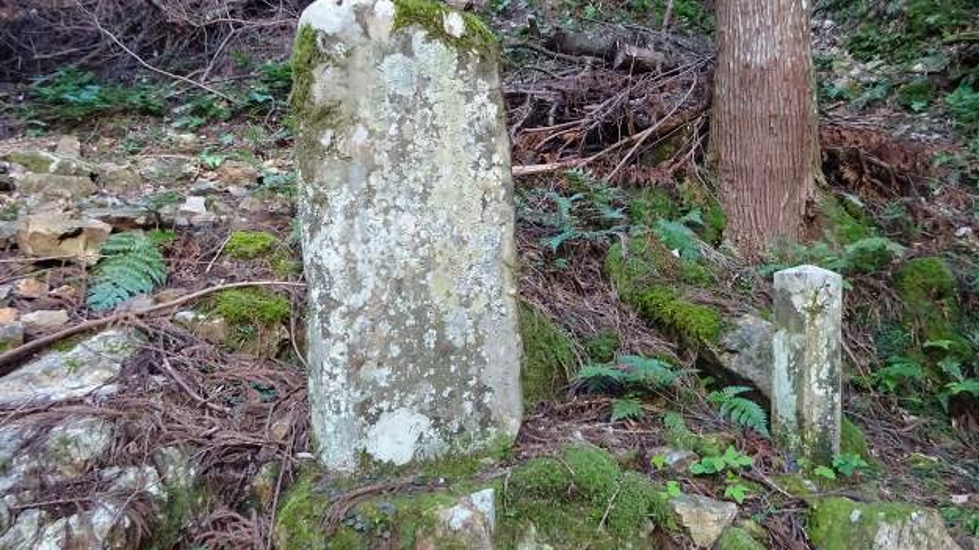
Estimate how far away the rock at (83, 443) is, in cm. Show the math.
Endpoints: (44, 445), (111, 445)
Physical size ≈ 25.5 cm
Size in the image = 111 - 44 = 67 px
Focal length ≈ 620 px
Depth = focal length · physical size / size in the image = 620 · 25.5 / 67 = 236.0 cm
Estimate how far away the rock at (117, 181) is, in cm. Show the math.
Endpoints: (97, 181), (142, 182)
Physical size ≈ 31.1 cm
Size in the image = √((142 - 97)² + (182 - 181)²) = 45 px
Depth = focal length · physical size / size in the image = 620 · 31.1 / 45 = 428.5 cm
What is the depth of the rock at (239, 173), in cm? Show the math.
Endpoints: (216, 170), (258, 175)
Physical size ≈ 31.6 cm
Size in the image = √((258 - 216)² + (175 - 170)²) = 42 px
Depth = focal length · physical size / size in the image = 620 · 31.6 / 42 = 466.5 cm
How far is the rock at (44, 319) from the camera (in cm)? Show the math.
Endpoints: (20, 321), (69, 319)
Physical size ≈ 23.4 cm
Size in the image = √((69 - 20)² + (321 - 319)²) = 49 px
Depth = focal length · physical size / size in the image = 620 · 23.4 / 49 = 296.1 cm
